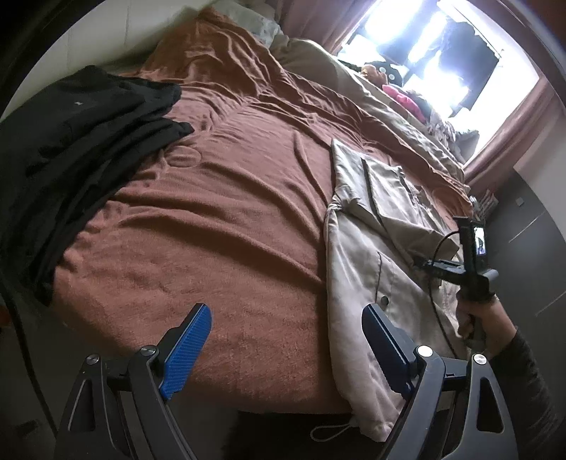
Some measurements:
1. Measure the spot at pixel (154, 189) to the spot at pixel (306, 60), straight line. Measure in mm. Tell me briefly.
It's about 989 millimetres.
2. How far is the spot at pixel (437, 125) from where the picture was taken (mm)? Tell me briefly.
1266 millimetres, roughly.
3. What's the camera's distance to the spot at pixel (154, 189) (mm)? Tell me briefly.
Roughly 208 millimetres from the viewpoint.
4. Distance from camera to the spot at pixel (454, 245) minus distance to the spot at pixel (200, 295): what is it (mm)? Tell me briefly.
140 millimetres more distance.
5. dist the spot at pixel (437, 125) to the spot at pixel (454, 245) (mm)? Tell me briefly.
Approximately 1689 millimetres.
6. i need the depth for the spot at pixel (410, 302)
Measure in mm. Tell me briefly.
277 millimetres from the camera.
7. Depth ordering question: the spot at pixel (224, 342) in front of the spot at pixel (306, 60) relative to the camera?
yep
